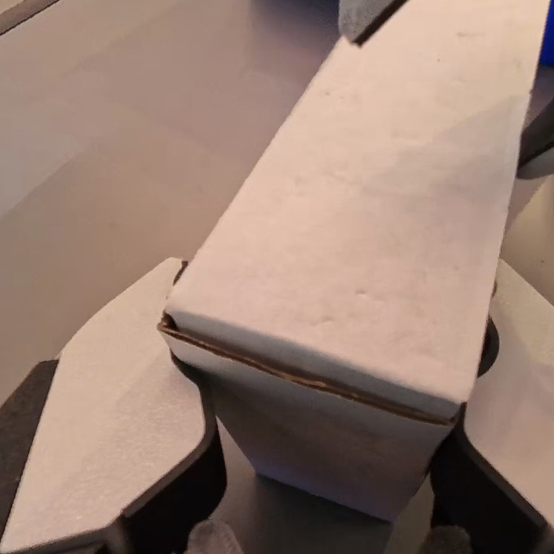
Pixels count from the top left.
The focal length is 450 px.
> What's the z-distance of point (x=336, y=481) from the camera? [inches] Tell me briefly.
Approximately 4.6 in.
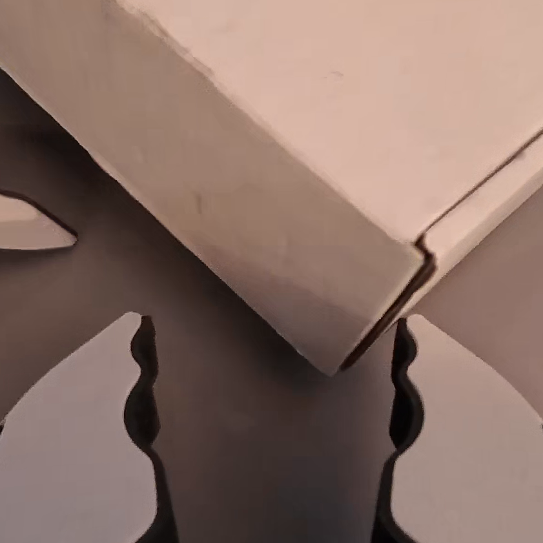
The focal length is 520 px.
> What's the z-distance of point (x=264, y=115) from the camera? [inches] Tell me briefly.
Approximately 4.3 in.
